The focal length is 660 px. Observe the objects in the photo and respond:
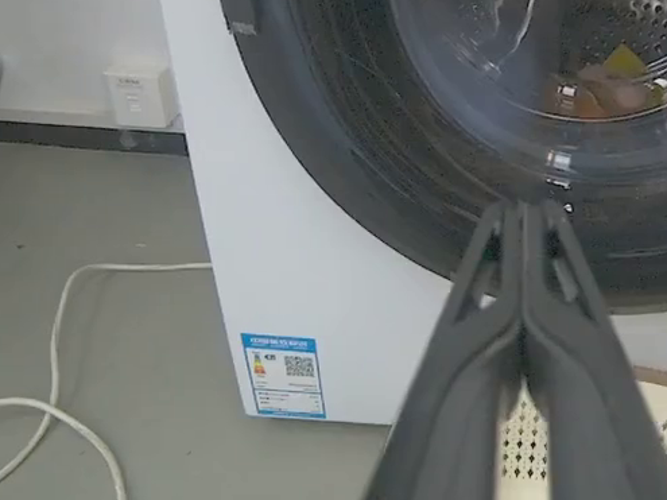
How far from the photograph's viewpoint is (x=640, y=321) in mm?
534

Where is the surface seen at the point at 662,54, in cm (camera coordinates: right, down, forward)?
(23.2, -14.1, 42.9)

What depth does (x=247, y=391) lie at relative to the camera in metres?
0.708

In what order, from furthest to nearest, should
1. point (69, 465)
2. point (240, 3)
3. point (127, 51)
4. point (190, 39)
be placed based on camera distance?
1. point (127, 51)
2. point (69, 465)
3. point (190, 39)
4. point (240, 3)

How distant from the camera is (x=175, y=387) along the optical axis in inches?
32.23

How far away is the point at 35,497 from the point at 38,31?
768 millimetres

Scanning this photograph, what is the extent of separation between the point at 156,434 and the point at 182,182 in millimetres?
510

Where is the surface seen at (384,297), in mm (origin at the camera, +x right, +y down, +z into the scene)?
(44, 42, 591)

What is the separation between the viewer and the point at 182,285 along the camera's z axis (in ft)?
3.163

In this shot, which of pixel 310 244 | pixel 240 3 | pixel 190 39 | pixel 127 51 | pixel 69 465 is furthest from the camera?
pixel 127 51

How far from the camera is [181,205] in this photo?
1120 millimetres

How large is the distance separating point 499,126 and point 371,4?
0.436 ft

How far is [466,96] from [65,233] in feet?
2.545

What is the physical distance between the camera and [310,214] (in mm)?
558

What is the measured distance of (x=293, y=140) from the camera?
0.486 meters

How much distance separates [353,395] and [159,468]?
20.3 cm

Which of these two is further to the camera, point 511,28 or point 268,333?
point 268,333

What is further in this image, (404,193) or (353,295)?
(353,295)

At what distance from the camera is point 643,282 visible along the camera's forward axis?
0.451 meters

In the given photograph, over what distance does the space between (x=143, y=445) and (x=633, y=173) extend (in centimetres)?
56.2

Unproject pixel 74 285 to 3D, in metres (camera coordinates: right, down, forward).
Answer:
(-0.325, 0.042, 0.996)

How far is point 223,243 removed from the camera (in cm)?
59.7

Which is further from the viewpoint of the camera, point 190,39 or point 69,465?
point 69,465
